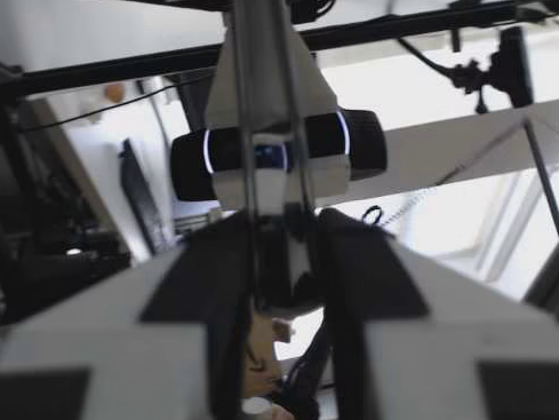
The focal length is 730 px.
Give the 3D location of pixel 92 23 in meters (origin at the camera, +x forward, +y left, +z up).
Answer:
(0.870, 0.224, 0.223)

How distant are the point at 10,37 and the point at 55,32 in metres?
0.052

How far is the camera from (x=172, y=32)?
0.877 m

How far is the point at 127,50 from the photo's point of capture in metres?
0.886

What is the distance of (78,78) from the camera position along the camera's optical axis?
0.789m

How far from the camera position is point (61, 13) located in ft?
2.836

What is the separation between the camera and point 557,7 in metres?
0.805

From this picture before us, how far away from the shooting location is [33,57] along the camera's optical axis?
2.832 ft

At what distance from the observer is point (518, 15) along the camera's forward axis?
2.663 feet

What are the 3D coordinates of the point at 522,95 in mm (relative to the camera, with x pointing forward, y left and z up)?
(767, -258, 122)

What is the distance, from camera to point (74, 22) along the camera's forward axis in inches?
34.21

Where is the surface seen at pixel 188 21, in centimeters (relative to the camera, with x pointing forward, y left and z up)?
(87.1, 10.9, 22.6)

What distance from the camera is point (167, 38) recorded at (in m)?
0.880
